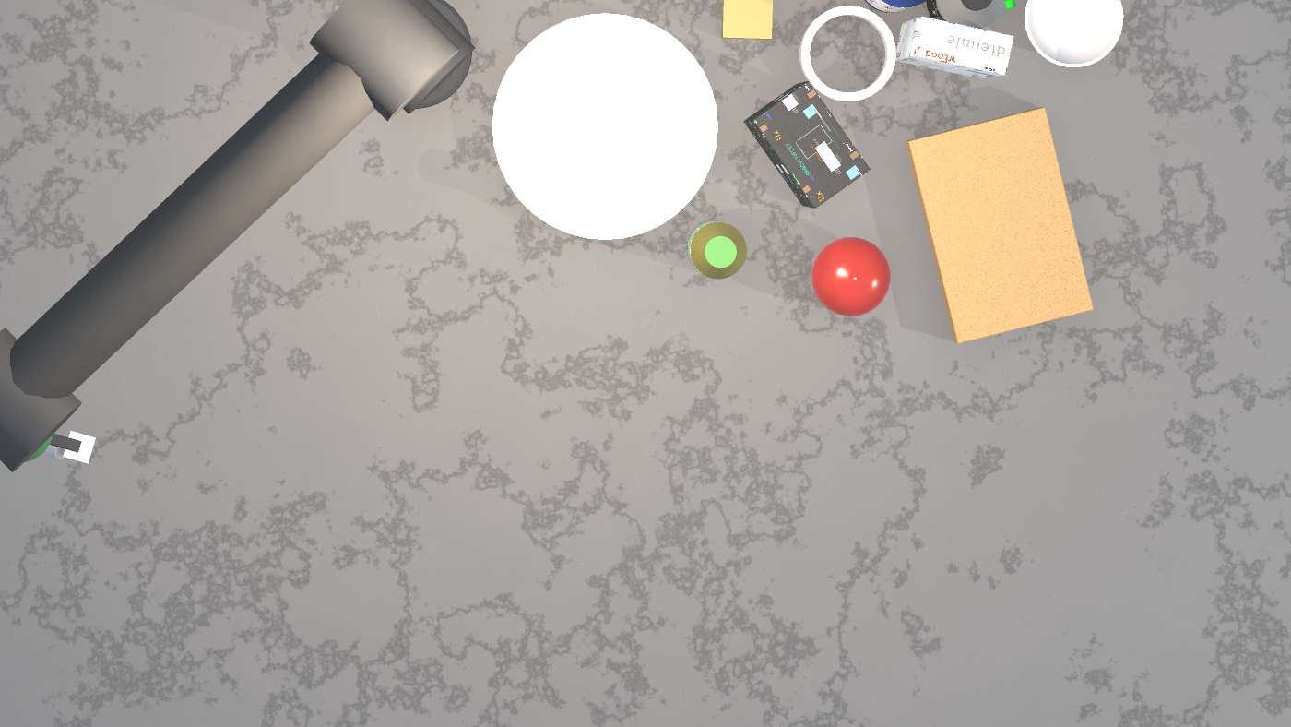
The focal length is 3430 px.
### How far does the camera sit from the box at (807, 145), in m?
Estimated at 3.21 meters.

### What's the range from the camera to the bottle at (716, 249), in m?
I'd say 3.24 meters.

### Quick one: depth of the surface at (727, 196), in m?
3.37 meters or so.

